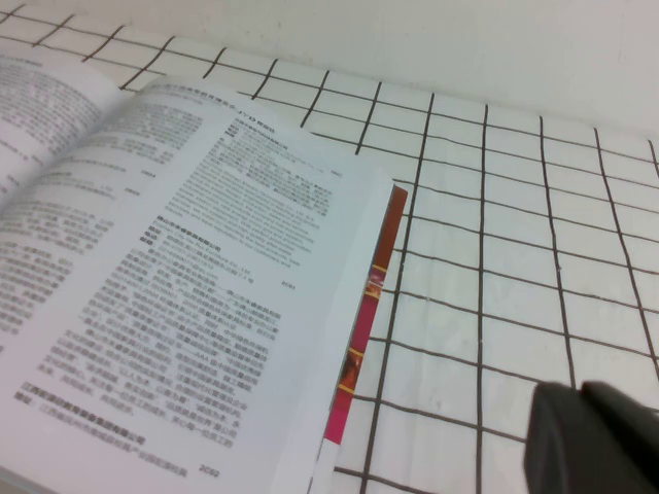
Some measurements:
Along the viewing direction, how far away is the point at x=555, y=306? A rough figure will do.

369 mm

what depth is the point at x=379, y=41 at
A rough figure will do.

558 mm

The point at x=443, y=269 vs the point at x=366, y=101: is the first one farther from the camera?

No

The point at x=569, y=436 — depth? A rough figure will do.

94 mm

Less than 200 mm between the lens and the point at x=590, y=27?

No

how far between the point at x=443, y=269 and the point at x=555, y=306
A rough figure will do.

68 mm

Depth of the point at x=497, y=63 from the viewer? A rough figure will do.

550 mm

